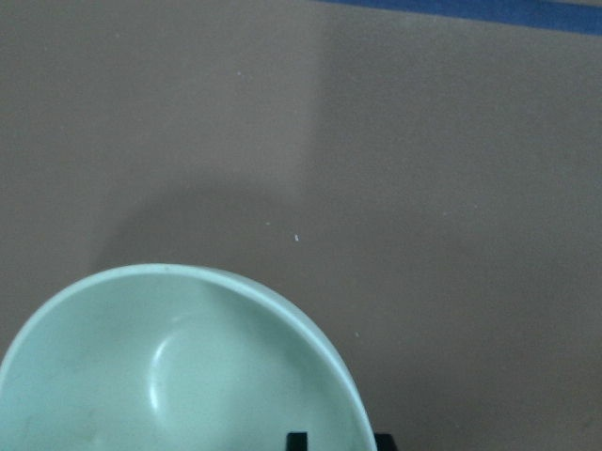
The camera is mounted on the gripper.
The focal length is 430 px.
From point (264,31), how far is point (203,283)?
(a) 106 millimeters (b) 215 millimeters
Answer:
a
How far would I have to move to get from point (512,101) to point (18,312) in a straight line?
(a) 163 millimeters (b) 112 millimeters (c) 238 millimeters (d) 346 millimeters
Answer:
c
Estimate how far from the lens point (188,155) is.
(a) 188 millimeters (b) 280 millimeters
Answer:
a
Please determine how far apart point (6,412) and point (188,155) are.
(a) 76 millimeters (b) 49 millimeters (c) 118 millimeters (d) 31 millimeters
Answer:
c
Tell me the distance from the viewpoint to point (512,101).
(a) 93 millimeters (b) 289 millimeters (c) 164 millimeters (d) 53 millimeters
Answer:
c
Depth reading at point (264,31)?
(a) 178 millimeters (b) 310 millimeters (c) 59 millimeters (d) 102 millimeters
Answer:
a
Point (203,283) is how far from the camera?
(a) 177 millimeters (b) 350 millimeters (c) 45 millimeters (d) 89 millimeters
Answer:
a
